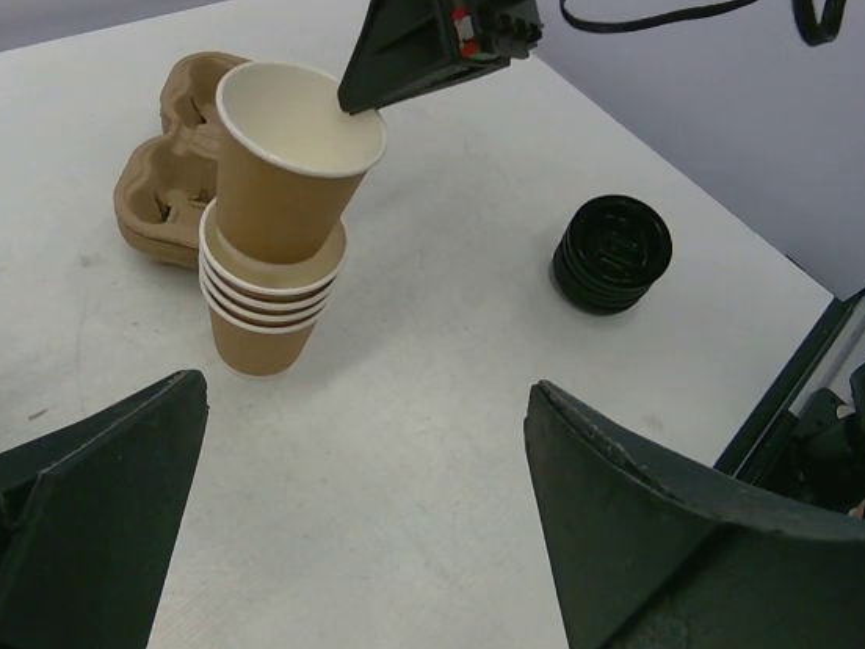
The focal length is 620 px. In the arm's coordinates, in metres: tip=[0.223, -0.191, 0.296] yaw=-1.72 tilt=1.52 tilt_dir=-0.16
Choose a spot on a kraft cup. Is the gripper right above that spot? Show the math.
Kraft cup: pixel (287, 193)
Spot straight below the gripper: (261, 612)
Gap right in the picture ≈ -0.024 m, ignoring height (the point only appears right of the landing spot because of the viewpoint)
Gap up in the picture ≈ 0.149 m
Picture right, in the arm's axes = (cos(yaw), sin(yaw)) = (cos(-1.72), sin(-1.72)) = (-0.149, -0.989)
Picture up, in the arm's axes = (-sin(yaw), cos(yaw)) = (0.989, -0.149)
Move = gap right × picture right + gap up × picture up = -0.024 × (-0.149, -0.989) + 0.149 × (0.989, -0.149) = (0.151, 0.002) m
Goal = tip + move = (0.223, -0.191) + (0.151, 0.002) = (0.374, -0.189) m
Length of the move = √(0.151² + 0.002²) = 0.151 m
Lined up (within 0.02 m)? 0.151 ≥ 0.02, so no
